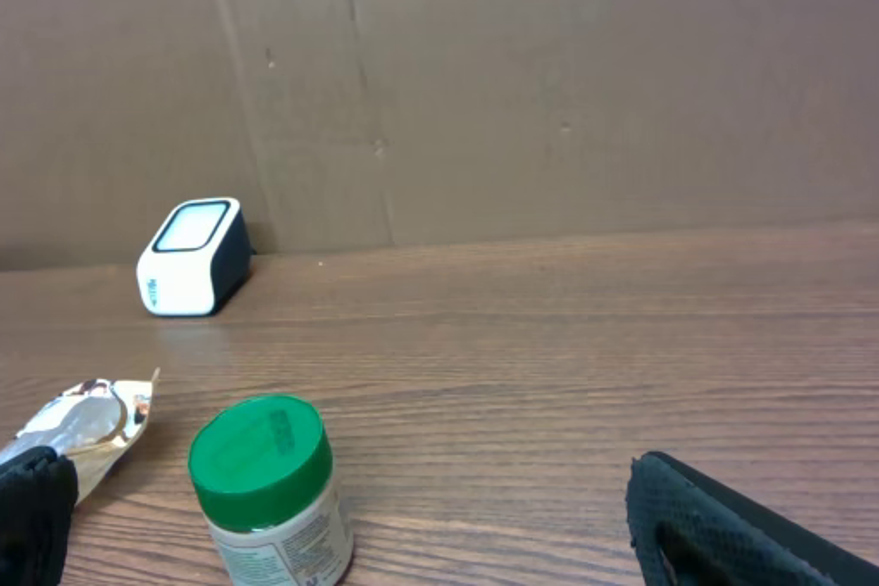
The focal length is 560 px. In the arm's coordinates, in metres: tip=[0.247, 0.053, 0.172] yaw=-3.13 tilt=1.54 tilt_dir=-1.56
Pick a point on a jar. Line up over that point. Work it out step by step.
Jar: pixel (261, 454)
Where the gripper would land: below the image
Gap right in the image: about -0.067 m
Gap up in the image: about 0.124 m
Image right, in the arm's axes = (cos(yaw), sin(yaw)) = (cos(-3.13), sin(-3.13)) = (-1.000, -0.012)
Image up, in the arm's axes = (-sin(yaw), cos(yaw)) = (0.012, -1.000)
Move = gap right * image right + gap up * image up = -0.067 * (-1.000, -0.012) + 0.124 * (0.012, -1.000) = (0.068, -0.123) m
New position = tip + move = (0.247, 0.053) + (0.068, -0.123) = (0.315, -0.070) m
Distance to move = sqrt(0.068^2 + (-0.123)^2) = 0.141 m
Lined up already (within 0.02 m)? 0.141 >= 0.02, so no
